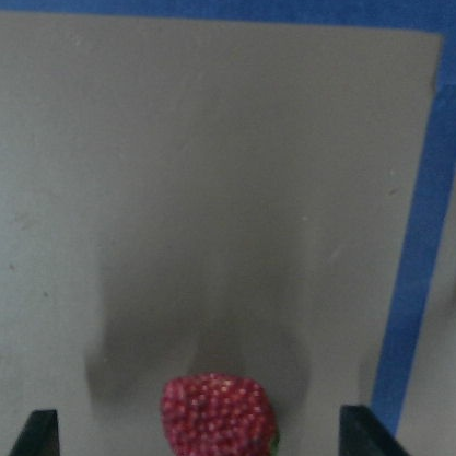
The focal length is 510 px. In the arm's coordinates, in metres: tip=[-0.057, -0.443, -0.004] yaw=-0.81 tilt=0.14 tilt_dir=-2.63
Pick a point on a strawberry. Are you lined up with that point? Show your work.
Strawberry: at (218, 417)
Where the gripper would land: (196, 423)
Error right in the picture ≈ 0.006 m
Error up in the picture ≈ 0.015 m
Picture right, in the arm's axes = (cos(yaw), sin(yaw)) = (cos(-0.81), sin(-0.81)) = (0.689, -0.724)
Picture up, in the arm's axes = (-sin(yaw), cos(yaw)) = (0.724, 0.689)
Move = error right * picture right + error up * picture up = 0.006 * (0.689, -0.724) + 0.015 * (0.724, 0.689) = (0.015, 0.006) m
Goal = tip + move = (-0.057, -0.443) + (0.015, 0.006) = (-0.042, -0.437) m
Length of the move = sqrt(0.015^2 + 0.006^2) = 0.016 m
Lined up (within 0.02 m)? 0.016 < 0.02, so yes
